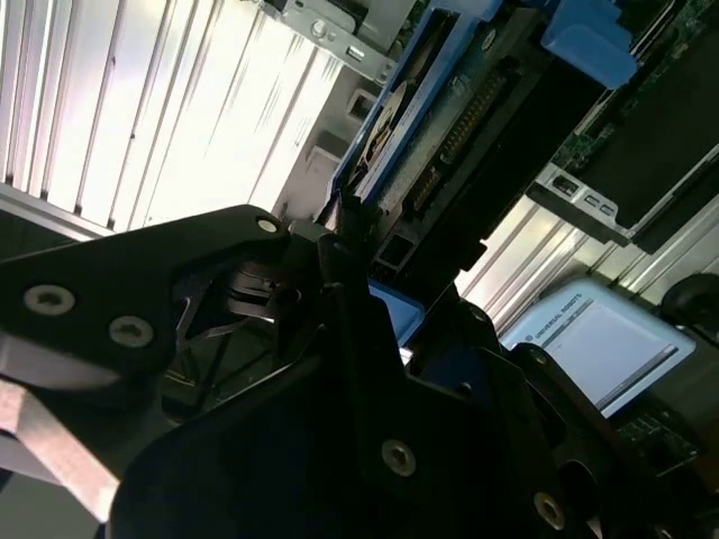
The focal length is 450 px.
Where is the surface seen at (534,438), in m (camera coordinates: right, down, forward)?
(0.033, 0.032, 0.082)

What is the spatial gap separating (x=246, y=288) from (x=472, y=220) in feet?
0.193

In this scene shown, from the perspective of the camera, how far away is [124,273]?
76 mm

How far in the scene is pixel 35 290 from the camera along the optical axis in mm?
66

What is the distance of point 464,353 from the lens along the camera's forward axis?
0.107 meters

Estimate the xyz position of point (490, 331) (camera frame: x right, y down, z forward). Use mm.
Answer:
(36, 17, 121)

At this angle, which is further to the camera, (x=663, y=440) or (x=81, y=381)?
(x=663, y=440)

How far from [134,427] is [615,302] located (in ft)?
1.979

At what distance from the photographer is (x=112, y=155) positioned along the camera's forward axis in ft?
1.650

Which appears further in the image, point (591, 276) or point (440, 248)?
point (591, 276)

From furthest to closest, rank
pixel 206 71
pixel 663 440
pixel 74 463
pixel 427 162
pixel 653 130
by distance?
pixel 663 440 → pixel 206 71 → pixel 653 130 → pixel 427 162 → pixel 74 463

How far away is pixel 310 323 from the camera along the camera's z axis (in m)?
0.100

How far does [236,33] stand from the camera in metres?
0.433

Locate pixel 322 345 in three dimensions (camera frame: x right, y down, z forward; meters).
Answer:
(-0.007, 0.015, 0.089)

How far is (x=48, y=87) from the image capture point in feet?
1.524

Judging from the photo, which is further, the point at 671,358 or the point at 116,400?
the point at 671,358

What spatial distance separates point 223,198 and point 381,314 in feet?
1.548

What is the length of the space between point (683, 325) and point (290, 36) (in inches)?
23.63

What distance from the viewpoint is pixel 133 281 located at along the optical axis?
7.6 cm

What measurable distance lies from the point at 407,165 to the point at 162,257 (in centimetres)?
7.3

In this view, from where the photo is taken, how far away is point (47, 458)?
0.065 meters

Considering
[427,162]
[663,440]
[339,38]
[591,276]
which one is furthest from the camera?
[663,440]

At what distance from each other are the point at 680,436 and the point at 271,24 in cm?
222.0
